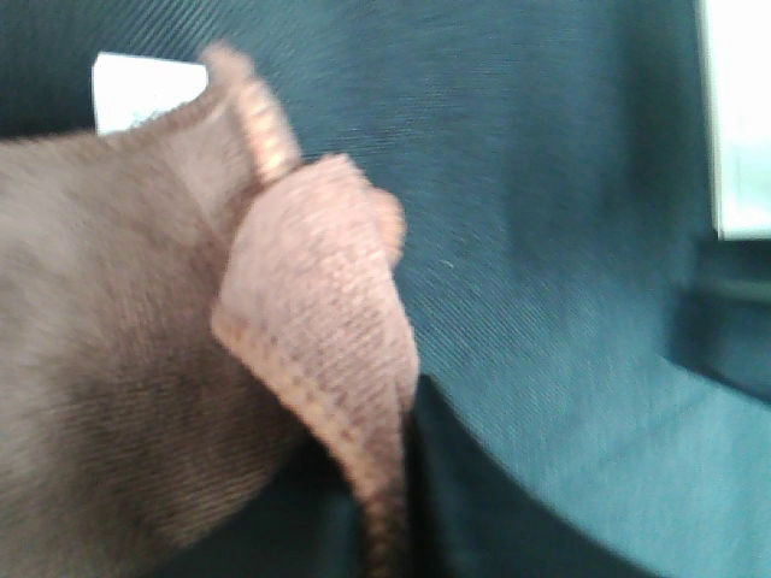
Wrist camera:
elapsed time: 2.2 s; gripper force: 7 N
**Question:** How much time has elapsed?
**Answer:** 2.2 s

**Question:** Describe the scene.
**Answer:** A brown cloth with stitched edges fills much of the left side, with a folded corner near the middle and a small white tag at its edge. Behind it is a dark blue-green surface with a fine woven look. A pale object is partly visible at the upper right, and dark blurry shapes appear at the bottom and right.

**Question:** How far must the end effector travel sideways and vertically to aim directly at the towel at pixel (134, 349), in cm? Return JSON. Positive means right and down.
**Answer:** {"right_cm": -5.7, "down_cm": -0.5}

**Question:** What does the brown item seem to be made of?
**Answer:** It seems to be made of soft cloth with a stitched edge.

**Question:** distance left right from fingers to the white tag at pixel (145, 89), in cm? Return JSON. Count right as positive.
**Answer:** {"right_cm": -5.8}

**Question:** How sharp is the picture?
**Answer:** Rather blurry, especially near the edges

